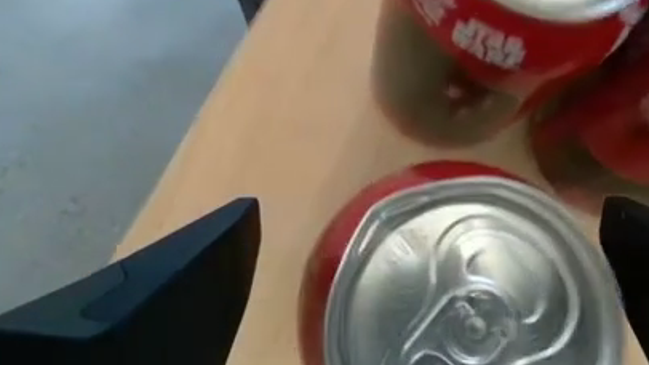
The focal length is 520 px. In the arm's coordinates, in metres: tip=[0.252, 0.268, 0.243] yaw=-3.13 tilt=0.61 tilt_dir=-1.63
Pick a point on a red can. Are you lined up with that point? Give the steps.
Red can: at (461, 300)
Where the gripper would land if lowered vertically: (424, 219)
Offset right in the image ≈ 0.004 m
Offset up in the image ≈ -0.015 m
Image right, in the arm's axes = (cos(yaw), sin(yaw)) = (cos(-3.13), sin(-3.13)) = (-1.000, -0.012)
Image up, in the arm's axes = (-sin(yaw), cos(yaw)) = (0.012, -1.000)
Move = offset right · image right + offset up · image up = 0.004 · (-1.000, -0.012) + (-0.015) · (0.012, -1.000) = (-0.004, 0.015) m
Goal = tip + move = (0.252, 0.268) + (-0.004, 0.015) = (0.248, 0.283) m
Distance to move = √((-0.004)² + 0.015²) = 0.016 m
Lined up (within 0.02 m)? 0.016 < 0.02, so yes
